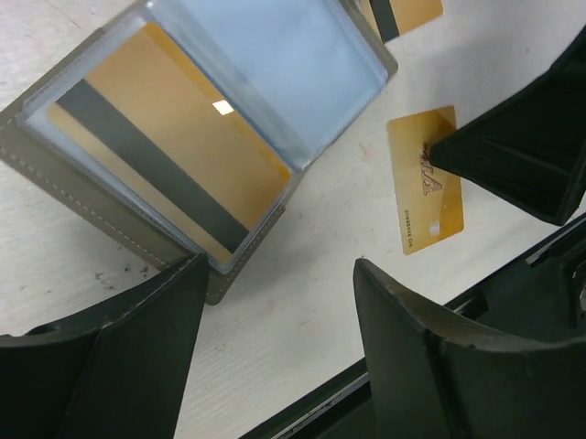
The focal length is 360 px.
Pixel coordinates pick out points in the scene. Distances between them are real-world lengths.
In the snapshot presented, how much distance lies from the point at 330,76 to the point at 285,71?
0.02m

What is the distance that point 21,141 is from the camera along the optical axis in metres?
0.13

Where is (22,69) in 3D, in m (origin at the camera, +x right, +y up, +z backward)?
(-0.100, 0.057, -0.132)

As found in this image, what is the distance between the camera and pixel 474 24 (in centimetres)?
21.8

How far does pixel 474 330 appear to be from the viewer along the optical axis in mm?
78

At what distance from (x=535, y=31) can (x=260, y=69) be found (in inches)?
8.11

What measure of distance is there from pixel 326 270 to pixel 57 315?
13.2 cm

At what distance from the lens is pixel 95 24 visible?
13.9 centimetres

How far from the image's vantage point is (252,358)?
196 millimetres

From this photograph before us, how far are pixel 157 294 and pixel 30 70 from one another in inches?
4.07

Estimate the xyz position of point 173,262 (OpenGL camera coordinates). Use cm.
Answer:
(-5.4, -1.8, -16.5)

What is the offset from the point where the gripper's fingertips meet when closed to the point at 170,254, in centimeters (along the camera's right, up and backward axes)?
(-5.0, 0.3, -1.4)

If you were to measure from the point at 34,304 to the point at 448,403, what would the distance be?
0.16m

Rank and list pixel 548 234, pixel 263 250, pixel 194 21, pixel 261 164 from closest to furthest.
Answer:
pixel 194 21
pixel 261 164
pixel 263 250
pixel 548 234

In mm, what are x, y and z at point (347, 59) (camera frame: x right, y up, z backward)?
(28, 81, -176)

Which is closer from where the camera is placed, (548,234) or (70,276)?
(70,276)

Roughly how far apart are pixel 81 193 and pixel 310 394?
0.17m

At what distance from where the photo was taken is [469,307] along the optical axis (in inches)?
10.67

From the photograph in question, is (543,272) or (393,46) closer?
(393,46)

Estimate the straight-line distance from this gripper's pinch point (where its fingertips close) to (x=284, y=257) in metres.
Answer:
0.04

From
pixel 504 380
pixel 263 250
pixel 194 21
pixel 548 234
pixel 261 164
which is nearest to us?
pixel 504 380

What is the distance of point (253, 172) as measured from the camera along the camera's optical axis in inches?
6.44

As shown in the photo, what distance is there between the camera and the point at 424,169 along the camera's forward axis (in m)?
0.22

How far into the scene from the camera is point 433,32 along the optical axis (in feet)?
0.68

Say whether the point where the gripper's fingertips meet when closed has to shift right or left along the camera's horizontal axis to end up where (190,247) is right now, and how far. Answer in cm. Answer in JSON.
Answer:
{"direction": "left", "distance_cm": 4.0}

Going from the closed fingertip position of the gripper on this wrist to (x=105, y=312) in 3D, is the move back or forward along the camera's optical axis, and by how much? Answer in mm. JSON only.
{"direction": "back", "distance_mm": 64}
